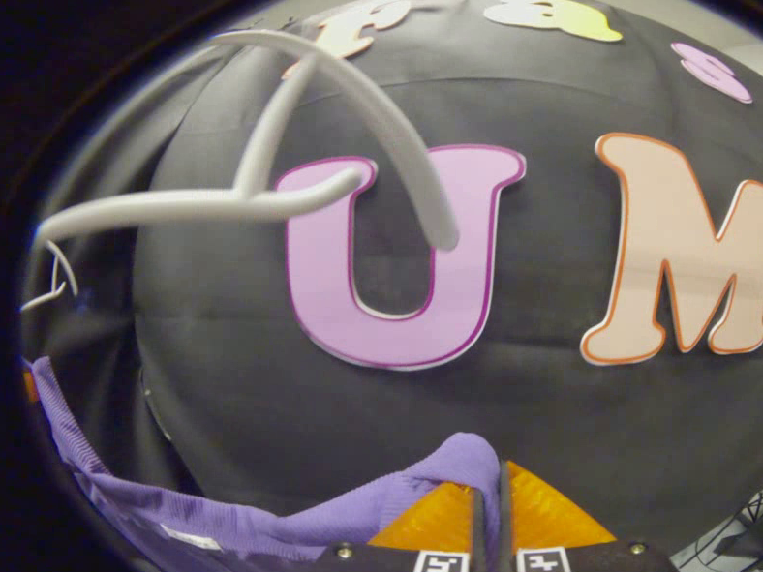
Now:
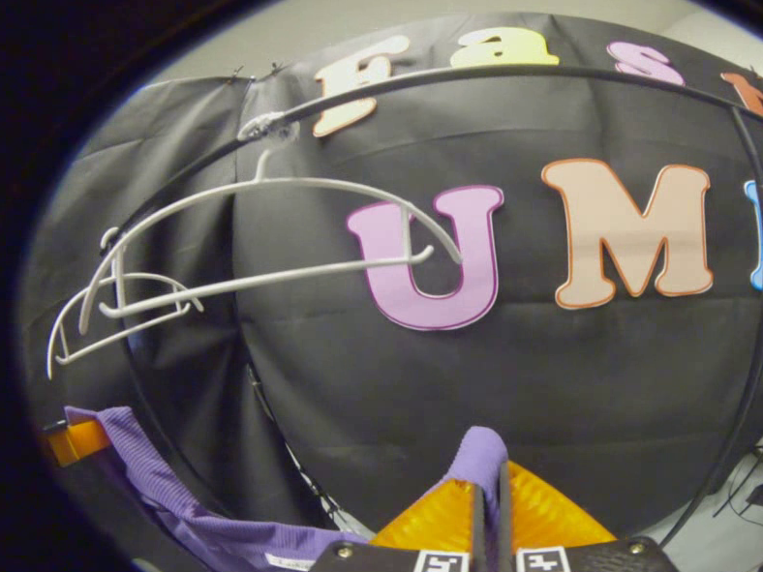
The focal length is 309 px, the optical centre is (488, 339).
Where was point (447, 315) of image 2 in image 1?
[402, 347]
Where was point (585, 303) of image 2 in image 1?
[621, 357]
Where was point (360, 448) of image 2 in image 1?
[272, 501]
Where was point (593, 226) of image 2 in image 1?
[654, 241]
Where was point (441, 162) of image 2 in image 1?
[439, 110]
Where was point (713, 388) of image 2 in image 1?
[727, 463]
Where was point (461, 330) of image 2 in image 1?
[420, 373]
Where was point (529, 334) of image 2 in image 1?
[522, 390]
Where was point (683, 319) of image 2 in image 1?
[721, 384]
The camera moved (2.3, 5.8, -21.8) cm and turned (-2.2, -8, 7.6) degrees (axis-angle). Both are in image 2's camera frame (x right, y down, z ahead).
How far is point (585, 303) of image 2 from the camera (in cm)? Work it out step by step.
Match in image 1: (621, 357)
Lens distortion: too large to triangulate
Depth ≈ 53.7 cm
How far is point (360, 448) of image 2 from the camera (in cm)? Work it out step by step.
Match in image 1: (272, 501)
Lens distortion: too large to triangulate
Depth ≈ 64.0 cm
